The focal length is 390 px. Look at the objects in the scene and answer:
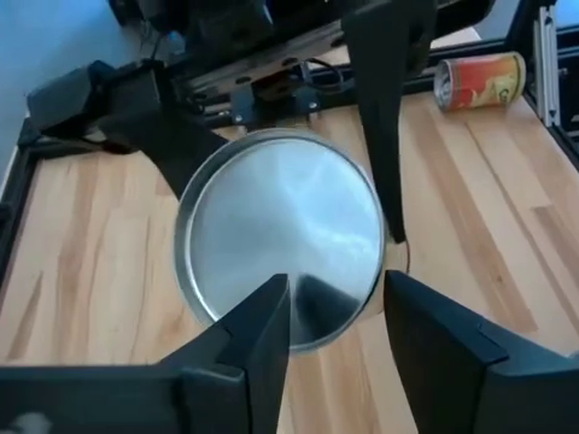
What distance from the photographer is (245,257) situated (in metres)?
0.132

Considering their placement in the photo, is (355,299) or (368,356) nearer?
(355,299)

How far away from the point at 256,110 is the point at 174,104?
1.405 ft

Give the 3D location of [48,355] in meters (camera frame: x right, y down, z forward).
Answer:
(-0.257, 0.148, 0.418)

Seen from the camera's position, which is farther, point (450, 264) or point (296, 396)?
point (450, 264)

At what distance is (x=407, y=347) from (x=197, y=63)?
129mm

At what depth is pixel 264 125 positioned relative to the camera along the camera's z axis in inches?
22.48

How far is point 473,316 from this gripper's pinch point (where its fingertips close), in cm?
4.1

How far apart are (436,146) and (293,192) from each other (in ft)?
1.487

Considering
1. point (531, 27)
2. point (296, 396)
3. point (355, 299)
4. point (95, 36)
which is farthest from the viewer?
point (95, 36)

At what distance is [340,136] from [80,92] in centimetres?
43.6

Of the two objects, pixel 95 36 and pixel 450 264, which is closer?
pixel 450 264

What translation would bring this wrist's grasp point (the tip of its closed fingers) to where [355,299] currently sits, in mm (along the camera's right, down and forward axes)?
(7, 4, 7)

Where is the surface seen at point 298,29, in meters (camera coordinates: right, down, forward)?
(0.004, -0.070, 0.147)

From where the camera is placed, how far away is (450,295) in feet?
1.340

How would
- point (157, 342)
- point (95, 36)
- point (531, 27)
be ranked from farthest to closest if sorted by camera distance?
point (95, 36) → point (531, 27) → point (157, 342)

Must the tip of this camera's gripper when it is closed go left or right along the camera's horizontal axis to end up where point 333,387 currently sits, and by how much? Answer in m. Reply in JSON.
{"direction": "right", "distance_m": 0.030}

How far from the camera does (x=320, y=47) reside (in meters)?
0.154

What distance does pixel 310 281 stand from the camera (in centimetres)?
12.3

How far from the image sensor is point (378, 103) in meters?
0.130

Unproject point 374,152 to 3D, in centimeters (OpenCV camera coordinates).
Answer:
(2.9, -2.2, 13.2)

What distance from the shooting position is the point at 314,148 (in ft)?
0.415

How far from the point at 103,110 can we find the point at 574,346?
1.451ft

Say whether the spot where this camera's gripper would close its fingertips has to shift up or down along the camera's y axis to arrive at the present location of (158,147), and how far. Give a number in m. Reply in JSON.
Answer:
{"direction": "up", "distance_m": 0.047}

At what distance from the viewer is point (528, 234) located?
1.440 feet

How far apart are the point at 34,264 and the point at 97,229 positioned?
82mm

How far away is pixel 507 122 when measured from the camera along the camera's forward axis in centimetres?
53.9
